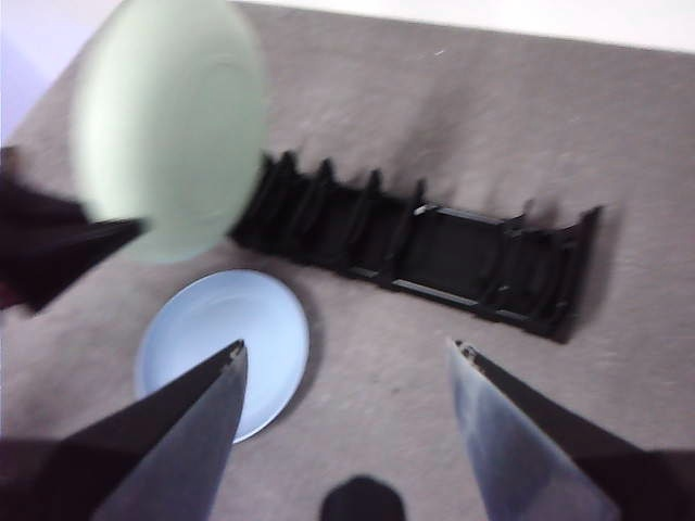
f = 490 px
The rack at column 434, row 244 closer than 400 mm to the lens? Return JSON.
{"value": false}
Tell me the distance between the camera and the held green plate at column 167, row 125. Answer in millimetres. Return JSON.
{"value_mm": 345}
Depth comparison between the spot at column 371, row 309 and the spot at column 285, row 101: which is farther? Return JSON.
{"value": "spot at column 285, row 101"}
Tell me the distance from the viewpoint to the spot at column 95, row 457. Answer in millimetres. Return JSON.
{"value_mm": 65}
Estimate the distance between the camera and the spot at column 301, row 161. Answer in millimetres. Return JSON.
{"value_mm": 672}
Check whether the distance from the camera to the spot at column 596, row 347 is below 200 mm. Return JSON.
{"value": false}
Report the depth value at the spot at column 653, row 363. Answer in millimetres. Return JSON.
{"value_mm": 464}
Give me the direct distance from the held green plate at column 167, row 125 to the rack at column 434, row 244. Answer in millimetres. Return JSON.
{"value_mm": 321}
